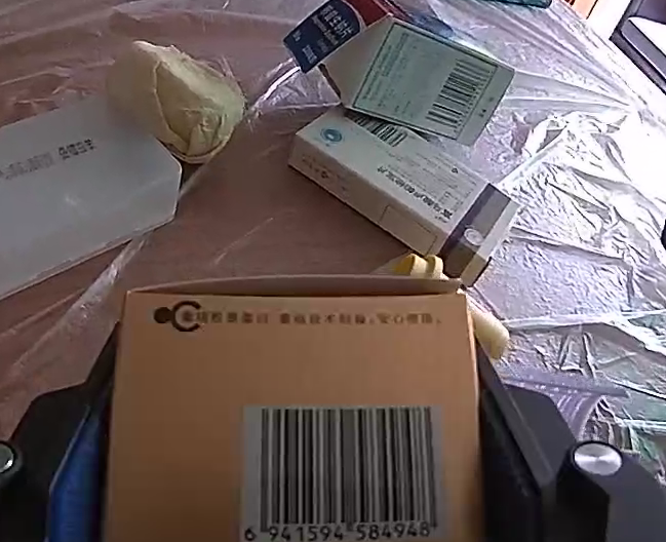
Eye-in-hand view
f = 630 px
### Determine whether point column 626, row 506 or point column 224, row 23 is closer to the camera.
point column 626, row 506

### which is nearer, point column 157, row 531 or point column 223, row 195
point column 157, row 531

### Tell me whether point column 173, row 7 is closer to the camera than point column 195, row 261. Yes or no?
no

